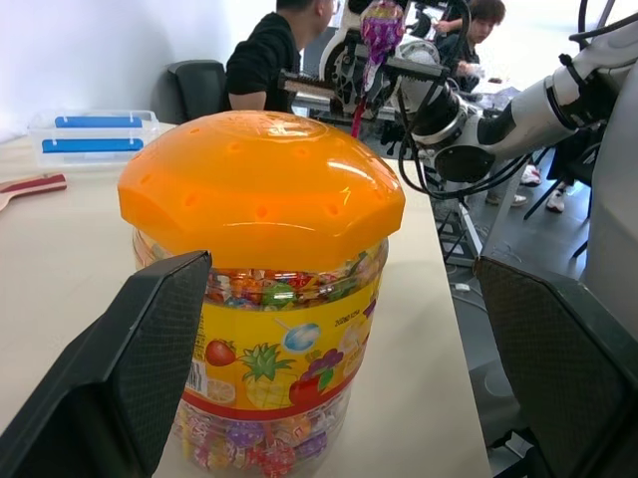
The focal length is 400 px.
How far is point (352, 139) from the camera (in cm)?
19.3
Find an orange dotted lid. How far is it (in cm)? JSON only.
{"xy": [275, 191], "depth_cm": 14.7}
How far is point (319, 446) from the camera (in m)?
0.238
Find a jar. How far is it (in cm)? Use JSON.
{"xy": [289, 306], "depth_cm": 15.6}
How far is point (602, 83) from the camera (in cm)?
34.3
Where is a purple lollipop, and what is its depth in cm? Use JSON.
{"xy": [244, 433], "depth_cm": 20.1}
